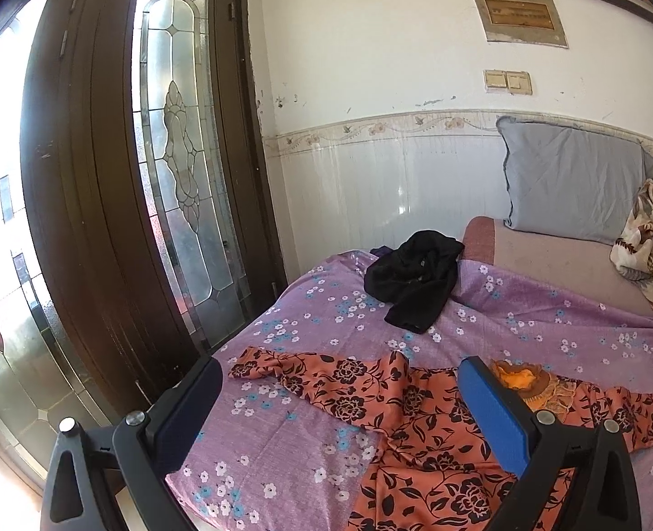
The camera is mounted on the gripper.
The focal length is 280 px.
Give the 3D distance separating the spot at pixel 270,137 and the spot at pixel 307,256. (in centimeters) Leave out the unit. 60.1
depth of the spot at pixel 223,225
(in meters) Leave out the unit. 1.045
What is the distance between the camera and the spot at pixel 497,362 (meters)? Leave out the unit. 0.474
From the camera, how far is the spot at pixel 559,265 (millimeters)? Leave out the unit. 558
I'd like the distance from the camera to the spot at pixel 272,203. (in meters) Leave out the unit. 1.229
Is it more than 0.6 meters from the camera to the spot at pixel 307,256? Yes.
